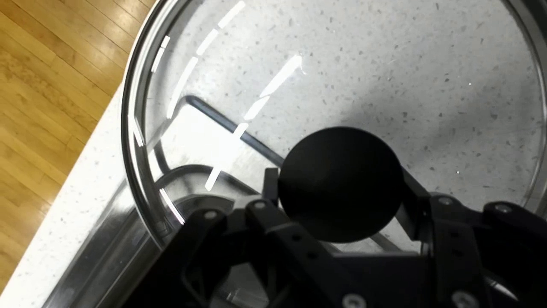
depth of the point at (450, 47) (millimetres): 187
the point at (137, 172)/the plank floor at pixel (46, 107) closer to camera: point at (137, 172)
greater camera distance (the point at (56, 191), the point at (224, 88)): point at (56, 191)
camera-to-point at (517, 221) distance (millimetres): 108
